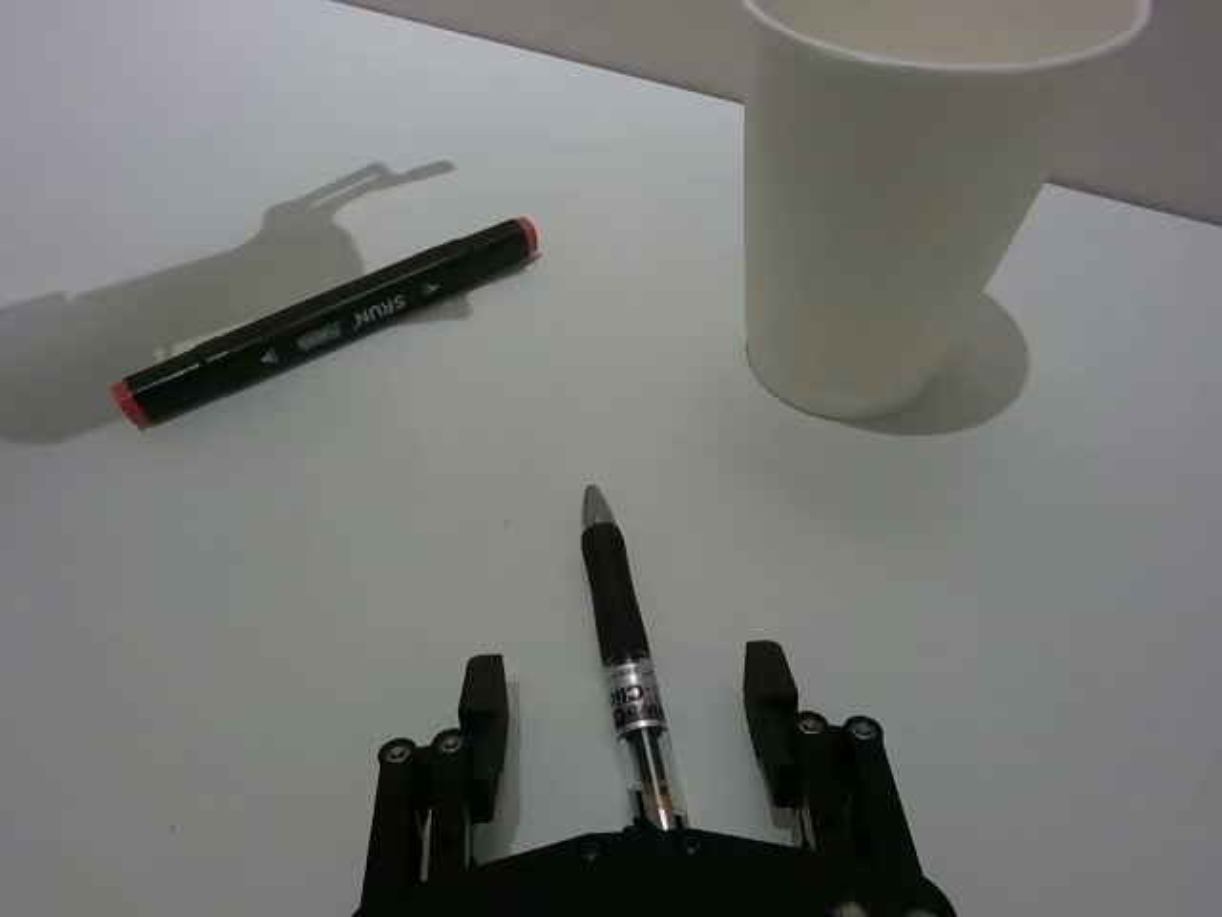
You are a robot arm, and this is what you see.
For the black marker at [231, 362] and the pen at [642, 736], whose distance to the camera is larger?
Farther: the black marker
